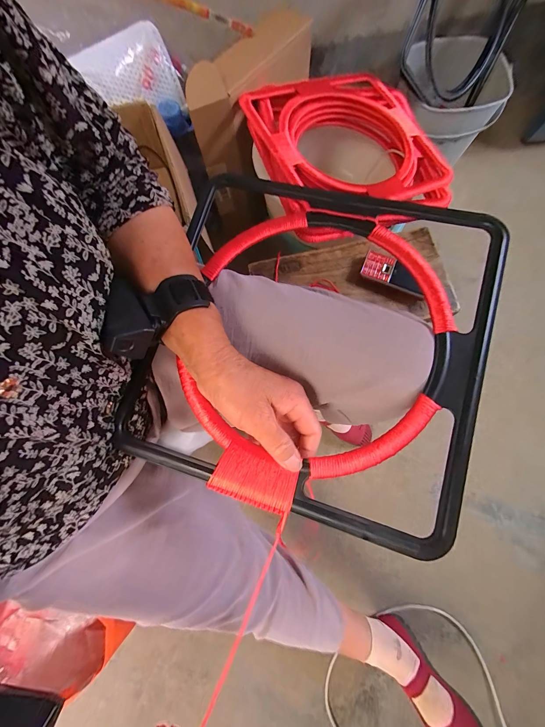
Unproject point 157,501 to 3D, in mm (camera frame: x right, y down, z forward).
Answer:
(-146, 175, 352)

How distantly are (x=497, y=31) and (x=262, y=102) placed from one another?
648mm

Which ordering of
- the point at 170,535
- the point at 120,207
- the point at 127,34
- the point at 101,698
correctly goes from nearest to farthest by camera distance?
the point at 120,207, the point at 170,535, the point at 127,34, the point at 101,698

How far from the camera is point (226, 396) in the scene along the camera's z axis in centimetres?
22.3

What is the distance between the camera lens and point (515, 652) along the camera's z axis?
2.085 feet

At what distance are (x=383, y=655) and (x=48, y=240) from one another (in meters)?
0.82

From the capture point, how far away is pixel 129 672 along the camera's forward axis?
0.63 metres

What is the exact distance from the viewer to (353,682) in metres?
0.64

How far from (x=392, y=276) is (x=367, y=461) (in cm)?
38.3

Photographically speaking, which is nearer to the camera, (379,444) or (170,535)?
(379,444)

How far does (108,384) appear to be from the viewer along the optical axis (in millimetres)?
240

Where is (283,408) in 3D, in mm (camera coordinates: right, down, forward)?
(10, 40, 245)

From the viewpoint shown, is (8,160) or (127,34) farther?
(127,34)

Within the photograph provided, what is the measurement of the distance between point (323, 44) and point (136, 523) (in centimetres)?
113.9

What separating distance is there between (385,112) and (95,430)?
848mm

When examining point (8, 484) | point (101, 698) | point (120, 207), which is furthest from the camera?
point (101, 698)

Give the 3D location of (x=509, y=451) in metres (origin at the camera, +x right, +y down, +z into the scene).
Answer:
(0.629, 0.232, 0.734)

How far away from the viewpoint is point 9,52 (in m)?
0.16

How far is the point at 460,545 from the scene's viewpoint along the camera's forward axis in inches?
27.71

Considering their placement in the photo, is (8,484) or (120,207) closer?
(8,484)

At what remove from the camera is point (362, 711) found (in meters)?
0.62

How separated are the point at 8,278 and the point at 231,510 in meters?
0.42

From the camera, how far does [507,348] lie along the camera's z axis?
823 mm
